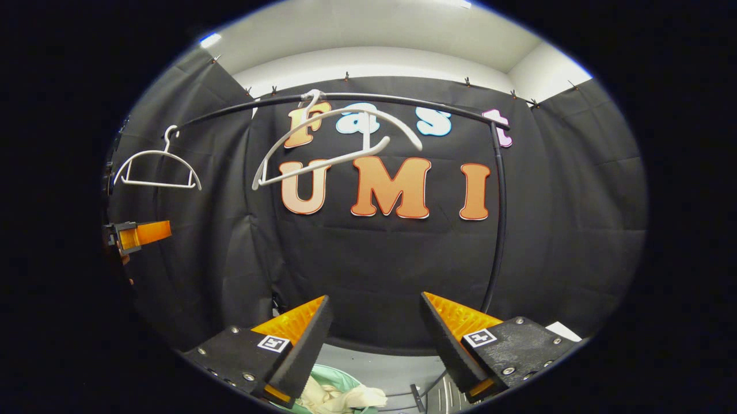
- viewer distance to the point at x=378, y=278: 93.3 cm.
- true distance the point at x=300, y=156 to the point at x=378, y=278: 91.1 cm.
- shallower of the point at x=464, y=116 and the point at x=338, y=230: The point at x=464, y=116.
